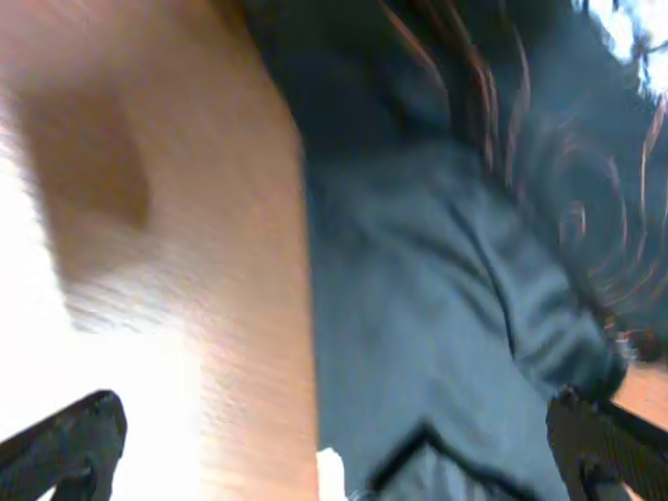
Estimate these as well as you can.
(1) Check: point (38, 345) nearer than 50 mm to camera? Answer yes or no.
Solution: no
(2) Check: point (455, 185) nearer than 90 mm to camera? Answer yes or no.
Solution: no
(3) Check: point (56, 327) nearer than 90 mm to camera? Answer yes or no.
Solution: no
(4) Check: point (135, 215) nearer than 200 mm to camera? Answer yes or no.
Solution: yes
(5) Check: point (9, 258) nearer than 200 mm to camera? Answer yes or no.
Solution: yes
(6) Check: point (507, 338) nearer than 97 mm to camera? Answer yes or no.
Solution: no
